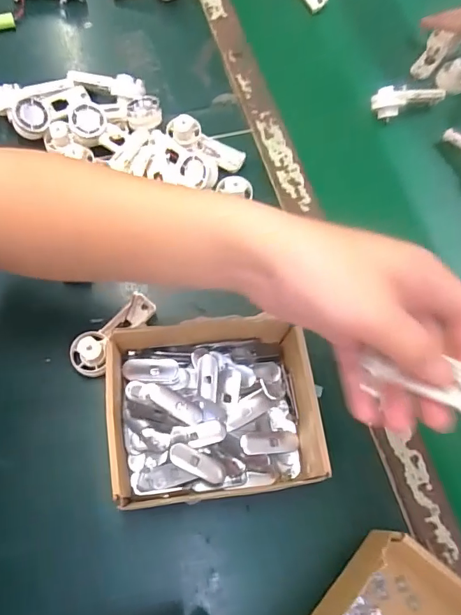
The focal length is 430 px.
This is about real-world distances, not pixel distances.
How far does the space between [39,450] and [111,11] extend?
561mm

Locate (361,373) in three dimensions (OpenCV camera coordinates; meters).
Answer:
(0.080, 0.046, 0.288)

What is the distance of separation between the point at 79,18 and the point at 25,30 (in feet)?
0.238

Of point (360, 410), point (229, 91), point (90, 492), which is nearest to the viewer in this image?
point (360, 410)

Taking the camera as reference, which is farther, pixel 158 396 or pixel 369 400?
pixel 158 396

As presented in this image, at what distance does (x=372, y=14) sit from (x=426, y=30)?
0.655 feet

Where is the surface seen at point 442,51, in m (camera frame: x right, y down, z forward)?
(0.263, -0.326, 0.620)

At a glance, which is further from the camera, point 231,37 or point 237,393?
point 231,37

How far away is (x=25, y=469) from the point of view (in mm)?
342

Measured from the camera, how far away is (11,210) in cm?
27.3

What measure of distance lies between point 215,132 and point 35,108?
8.01 inches

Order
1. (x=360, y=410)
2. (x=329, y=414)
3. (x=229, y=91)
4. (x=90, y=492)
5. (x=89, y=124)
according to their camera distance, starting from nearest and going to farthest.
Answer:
(x=360, y=410)
(x=90, y=492)
(x=329, y=414)
(x=89, y=124)
(x=229, y=91)

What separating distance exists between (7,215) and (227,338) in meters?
0.209

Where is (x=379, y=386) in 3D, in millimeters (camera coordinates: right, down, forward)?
(90, 53, 284)

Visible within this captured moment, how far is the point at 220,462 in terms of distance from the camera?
0.363 m

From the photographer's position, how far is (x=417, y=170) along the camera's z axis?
570mm

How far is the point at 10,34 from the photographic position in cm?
53.4

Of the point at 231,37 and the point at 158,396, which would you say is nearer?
the point at 158,396

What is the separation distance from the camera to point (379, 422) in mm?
277

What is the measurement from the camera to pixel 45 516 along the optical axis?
33.1 cm

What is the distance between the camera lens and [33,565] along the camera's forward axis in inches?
12.19

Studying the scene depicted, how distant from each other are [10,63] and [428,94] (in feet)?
1.663

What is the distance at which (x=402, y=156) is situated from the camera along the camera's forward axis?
22.61 inches
